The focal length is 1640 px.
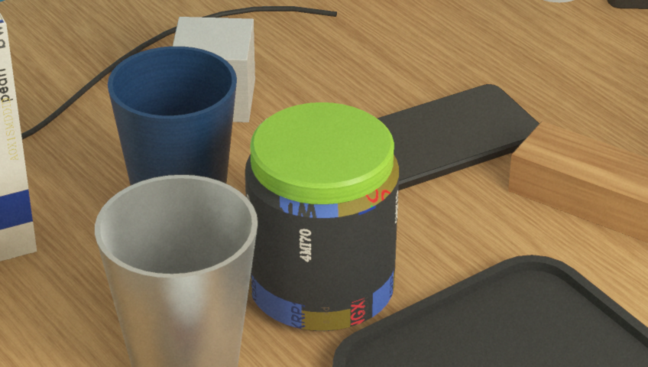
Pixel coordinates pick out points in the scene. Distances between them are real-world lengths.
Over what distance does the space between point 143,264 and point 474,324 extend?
0.199 meters

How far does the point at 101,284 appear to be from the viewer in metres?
1.002

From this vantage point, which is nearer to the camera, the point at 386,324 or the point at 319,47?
the point at 386,324

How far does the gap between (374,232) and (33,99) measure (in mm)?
338

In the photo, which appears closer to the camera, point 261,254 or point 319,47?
point 261,254

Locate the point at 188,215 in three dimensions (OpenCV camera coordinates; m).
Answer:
(-0.077, 0.018, 0.931)

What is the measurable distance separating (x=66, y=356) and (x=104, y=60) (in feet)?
1.019

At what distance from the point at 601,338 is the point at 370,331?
5.34 inches

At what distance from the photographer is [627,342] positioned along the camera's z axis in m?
0.959

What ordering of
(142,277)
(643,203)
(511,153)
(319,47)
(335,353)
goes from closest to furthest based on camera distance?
(142,277) < (335,353) < (643,203) < (511,153) < (319,47)

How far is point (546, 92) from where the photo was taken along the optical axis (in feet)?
3.830

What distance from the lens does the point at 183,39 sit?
1.124m

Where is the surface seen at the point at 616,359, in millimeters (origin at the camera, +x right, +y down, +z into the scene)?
(169, 102, 947)

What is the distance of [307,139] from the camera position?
36.75 inches

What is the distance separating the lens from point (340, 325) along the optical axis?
0.960 metres

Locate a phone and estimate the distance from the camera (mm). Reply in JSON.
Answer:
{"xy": [456, 133], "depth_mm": 1113}

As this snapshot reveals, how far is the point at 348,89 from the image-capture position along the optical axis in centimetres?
116.9

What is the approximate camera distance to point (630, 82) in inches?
46.34

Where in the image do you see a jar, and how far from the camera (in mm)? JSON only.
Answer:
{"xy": [322, 215], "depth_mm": 909}
